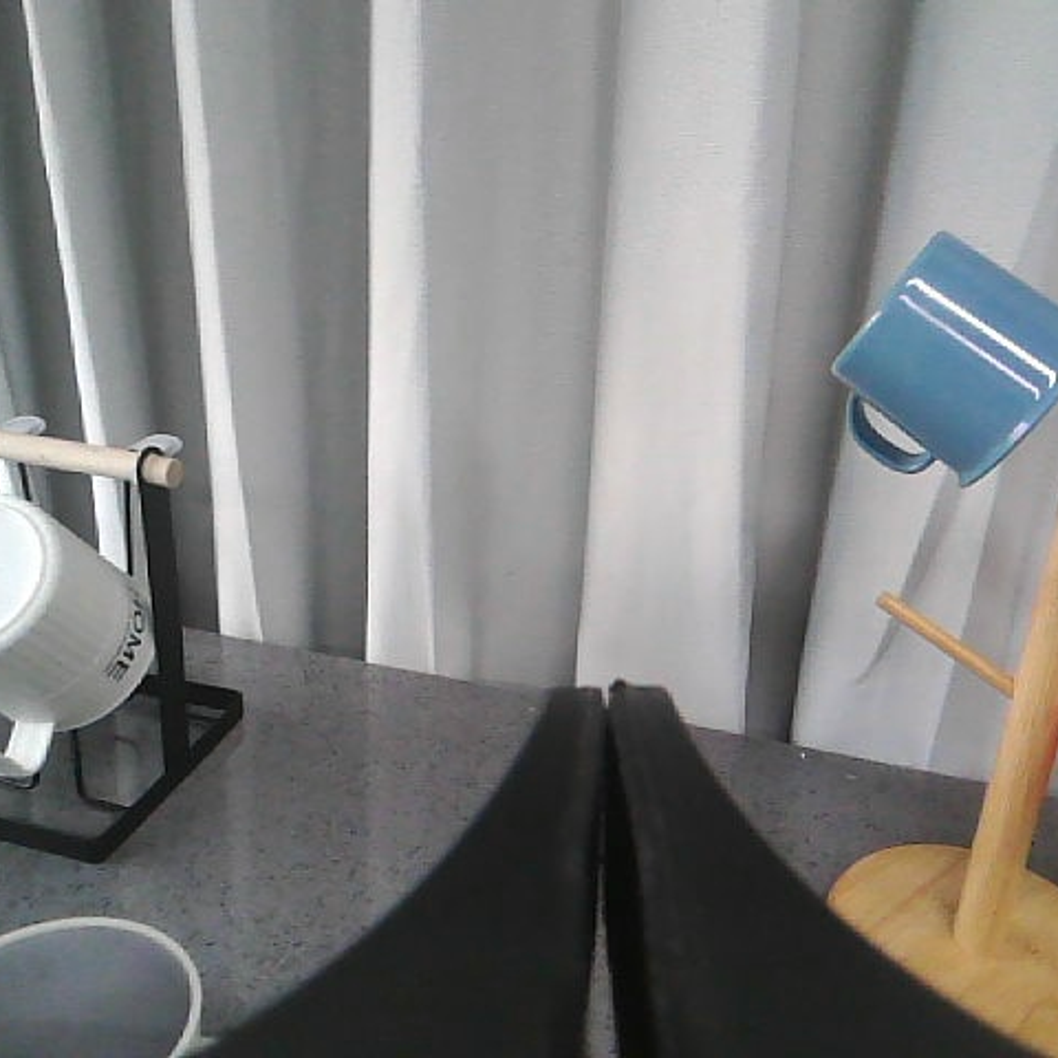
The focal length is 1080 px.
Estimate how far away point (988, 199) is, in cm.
49.4
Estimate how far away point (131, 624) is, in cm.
50.9
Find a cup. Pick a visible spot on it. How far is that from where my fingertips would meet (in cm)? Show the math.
Where the fingertips would meet: pixel (628, 801), depth ≈ 11.7 cm
Cup: pixel (964, 358), depth ≈ 37.2 cm
Ahead = object depth − fingertip depth = 37.2 − 11.7 = 25.5 cm
Right of the fingertips ≈ 12.1 cm
Down from the fingertips ≈ -8.2 cm
Distance = √(ahead² + right² + down²) = √(25.5² + 12.1² + (-8.2)²) = 29.4 cm
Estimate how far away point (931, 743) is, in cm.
61.4
